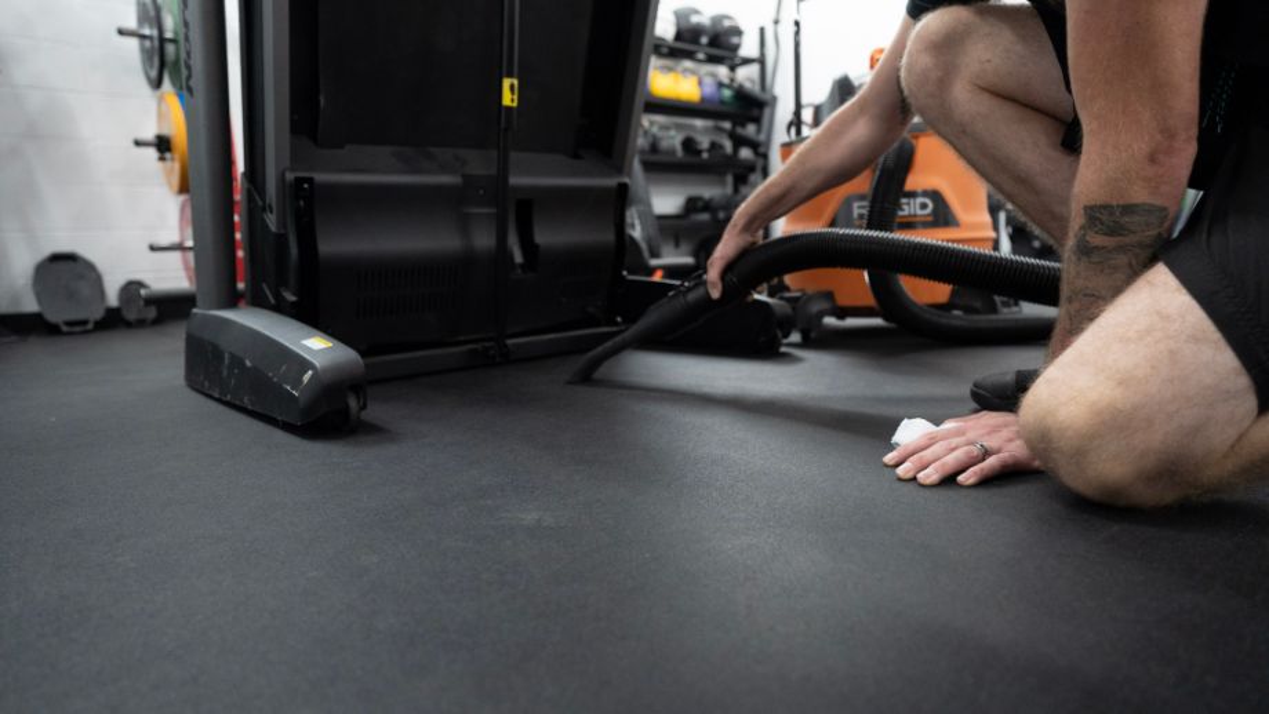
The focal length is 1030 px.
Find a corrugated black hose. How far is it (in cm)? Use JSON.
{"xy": [837, 254], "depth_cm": 141.0}
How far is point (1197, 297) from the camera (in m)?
0.941
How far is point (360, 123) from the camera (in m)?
1.664
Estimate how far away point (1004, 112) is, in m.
1.318
